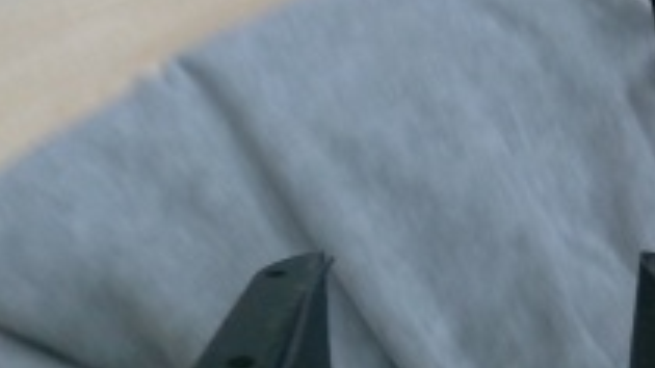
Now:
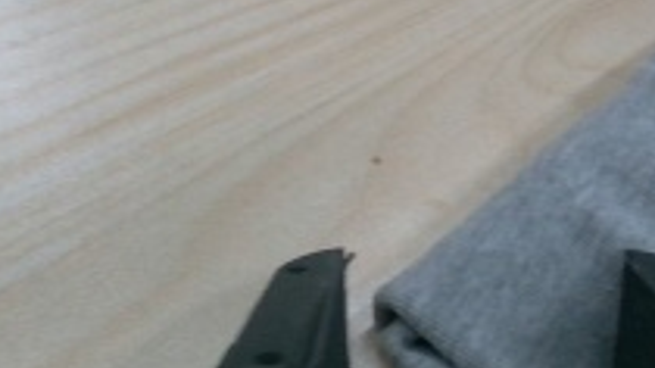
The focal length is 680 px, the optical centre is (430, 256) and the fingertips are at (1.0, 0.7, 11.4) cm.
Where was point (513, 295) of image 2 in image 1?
[20, 245]
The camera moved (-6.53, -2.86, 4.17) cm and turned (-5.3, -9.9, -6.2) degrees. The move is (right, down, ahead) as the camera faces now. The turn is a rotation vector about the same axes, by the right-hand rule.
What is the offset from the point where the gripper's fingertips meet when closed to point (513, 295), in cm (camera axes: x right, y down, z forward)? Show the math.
Same point in image 1: (20, 245)
Lens distortion: small
Without the rotation = (20, 245) rotated by (5.3, 9.9, 6.2) degrees = (170, 150)
Shift in x = 170 − 513 = -343 px
Pixels from centre = 170 − 430 = -260 px
Depth = (focal length × move right − pixels from centre × move ahead) ÷ shift = (680 × (-6.53) − (-260) × 4.17) ÷ (-343) = (-4440.4 − (-1084.2)) ÷ (-343) = -3356.2 ÷ (-343) = 9.8 cm
Right of the camera = (x − centre x) × depth ÷ focal length = (513 − 430) × 9.8 ÷ 680 = 1.2 cm
Down from the camera = (y − centre y) × depth ÷ focal length = (295 − 256) × 9.8 ÷ 680 = 0.6 cm
Offset = (right, down, depth) − fingertips = (1.2, 0.6, 9.8) − (1.0, 0.7, 11.4) = (0.2, -0.1, -1.6) cm
Between the fingers? yes
